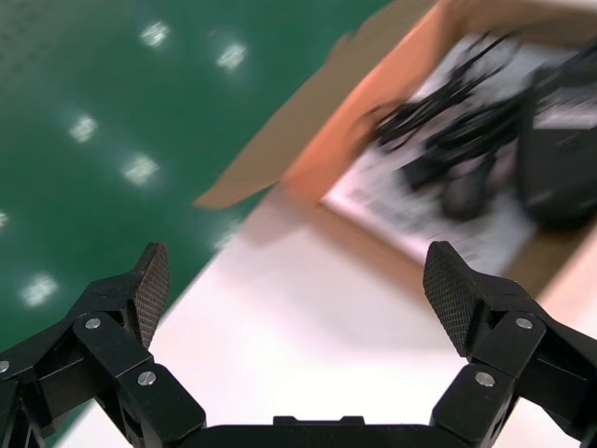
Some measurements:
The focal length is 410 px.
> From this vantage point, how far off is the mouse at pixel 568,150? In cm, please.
It's about 26.0cm away.
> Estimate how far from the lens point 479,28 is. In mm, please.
Approximately 369mm.
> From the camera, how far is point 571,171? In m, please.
I'd estimate 0.260m.
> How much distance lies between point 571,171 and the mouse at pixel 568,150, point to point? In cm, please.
Around 1.3cm, point to point.
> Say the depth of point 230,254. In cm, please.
About 37.1cm.
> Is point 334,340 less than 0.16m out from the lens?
No.
